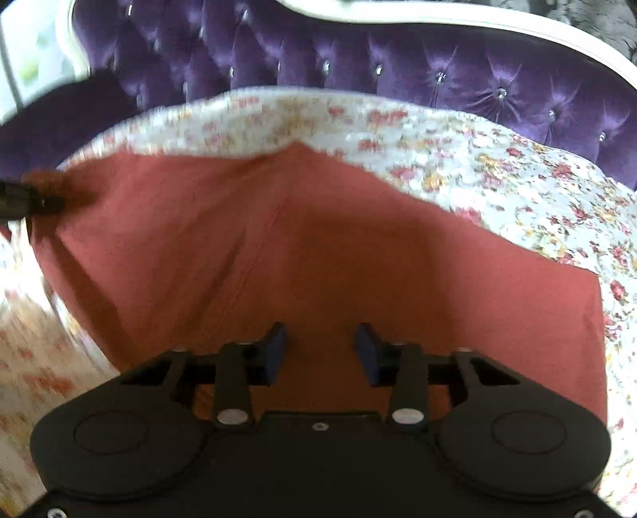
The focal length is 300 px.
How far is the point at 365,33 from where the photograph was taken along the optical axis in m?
0.37

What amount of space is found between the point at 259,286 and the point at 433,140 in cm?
26.7

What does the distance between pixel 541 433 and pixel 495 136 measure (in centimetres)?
39.6

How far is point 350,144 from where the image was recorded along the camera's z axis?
312 millimetres

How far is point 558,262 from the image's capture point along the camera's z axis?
185mm

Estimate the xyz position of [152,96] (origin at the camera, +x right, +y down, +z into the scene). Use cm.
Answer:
(-35.8, -34.9, 47.9)

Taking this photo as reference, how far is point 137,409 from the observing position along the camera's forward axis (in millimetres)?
52

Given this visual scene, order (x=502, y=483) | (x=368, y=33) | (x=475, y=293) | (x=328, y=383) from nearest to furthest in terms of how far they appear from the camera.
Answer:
(x=502, y=483) → (x=328, y=383) → (x=475, y=293) → (x=368, y=33)

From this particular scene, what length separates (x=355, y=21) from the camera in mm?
369

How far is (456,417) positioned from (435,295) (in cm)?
12.9

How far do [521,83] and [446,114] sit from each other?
0.14m

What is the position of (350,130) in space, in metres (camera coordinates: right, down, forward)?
(0.033, -0.158, 0.334)

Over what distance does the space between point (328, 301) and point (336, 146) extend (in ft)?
0.67

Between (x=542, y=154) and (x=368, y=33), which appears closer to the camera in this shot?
(x=542, y=154)

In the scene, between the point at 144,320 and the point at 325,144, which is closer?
the point at 144,320

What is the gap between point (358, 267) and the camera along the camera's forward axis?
0.19 m

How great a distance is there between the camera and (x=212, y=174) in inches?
10.34

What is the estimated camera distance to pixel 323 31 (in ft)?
1.29

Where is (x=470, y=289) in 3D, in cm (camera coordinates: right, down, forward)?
(9.5, 1.8, 17.4)

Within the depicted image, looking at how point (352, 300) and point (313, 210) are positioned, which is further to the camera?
point (313, 210)

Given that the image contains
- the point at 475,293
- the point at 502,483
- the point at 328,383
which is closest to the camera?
the point at 502,483

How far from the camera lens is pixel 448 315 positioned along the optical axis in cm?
16.5

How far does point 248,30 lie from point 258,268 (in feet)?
1.60
